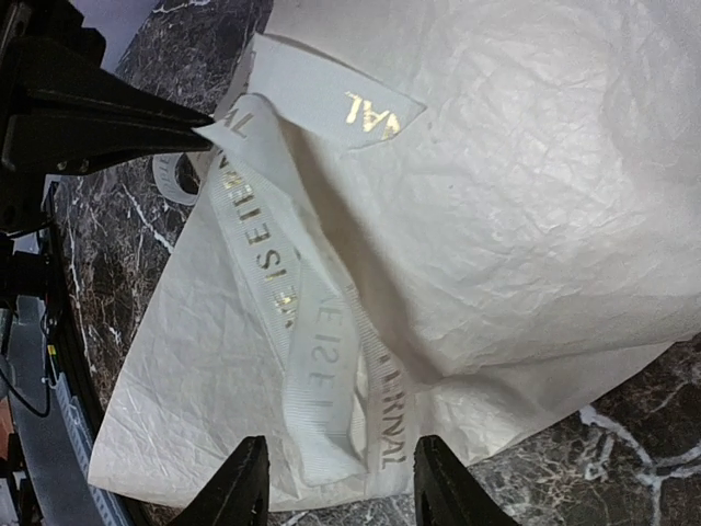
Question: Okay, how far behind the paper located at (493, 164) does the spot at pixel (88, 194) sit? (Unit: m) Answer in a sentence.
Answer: The difference in camera distance, the spot at pixel (88, 194) minus the paper located at (493, 164), is 0.32 m.

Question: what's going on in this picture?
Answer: a black robot gripper is holding a white ribbon with gold lettering over crinkled white paper on a dark marbled surface.

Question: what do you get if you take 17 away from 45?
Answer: 28

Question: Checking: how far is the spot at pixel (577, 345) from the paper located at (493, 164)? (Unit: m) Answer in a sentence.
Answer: Measured point to point, the spot at pixel (577, 345) and the paper located at (493, 164) are 0.06 m apart.

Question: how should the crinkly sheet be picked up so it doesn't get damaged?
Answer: gently by the edge, without tearing it

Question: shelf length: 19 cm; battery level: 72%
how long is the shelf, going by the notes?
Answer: the shelf is 19 cm long.

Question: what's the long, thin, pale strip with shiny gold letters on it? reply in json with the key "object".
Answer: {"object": "ribbon"}

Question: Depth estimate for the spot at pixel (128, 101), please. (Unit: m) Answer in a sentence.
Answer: Measured from the camera, the spot at pixel (128, 101) is 0.11 m away.

